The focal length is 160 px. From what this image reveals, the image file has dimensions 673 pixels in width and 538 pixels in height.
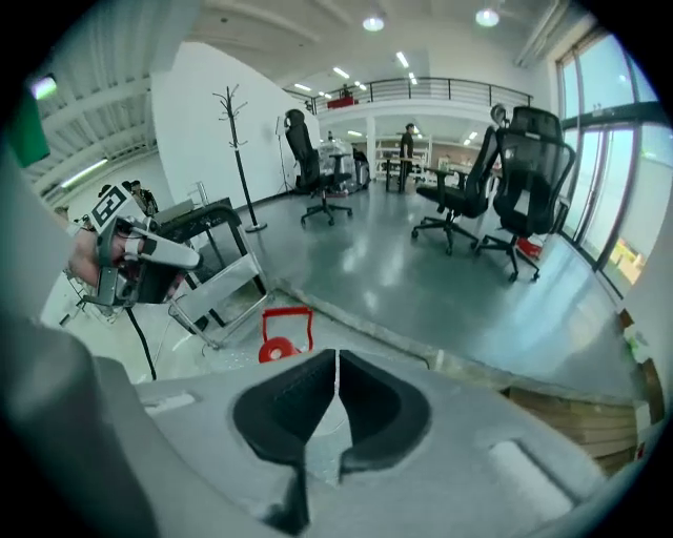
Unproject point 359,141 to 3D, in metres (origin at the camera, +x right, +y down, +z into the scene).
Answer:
(0.889, -5.594, 5.566)

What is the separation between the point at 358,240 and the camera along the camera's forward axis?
4.631 feet

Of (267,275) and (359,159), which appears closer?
(267,275)

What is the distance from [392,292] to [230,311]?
128.3cm

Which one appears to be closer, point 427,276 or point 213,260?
point 427,276

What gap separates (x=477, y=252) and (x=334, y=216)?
1.623 m

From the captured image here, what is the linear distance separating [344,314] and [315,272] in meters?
0.383

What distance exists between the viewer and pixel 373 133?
4.417m

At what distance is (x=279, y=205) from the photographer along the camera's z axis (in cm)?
282.3

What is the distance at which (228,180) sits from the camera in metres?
2.268

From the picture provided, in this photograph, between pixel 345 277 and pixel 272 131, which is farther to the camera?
pixel 272 131

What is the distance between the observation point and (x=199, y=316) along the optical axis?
0.639 metres

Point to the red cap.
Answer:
[277,350]

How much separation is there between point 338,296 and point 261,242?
3.719 ft

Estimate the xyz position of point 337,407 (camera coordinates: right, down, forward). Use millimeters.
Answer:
(-5, 547, 527)

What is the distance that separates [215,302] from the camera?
27.45 inches

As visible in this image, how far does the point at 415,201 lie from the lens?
2.533 m

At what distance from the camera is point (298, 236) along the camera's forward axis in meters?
1.553
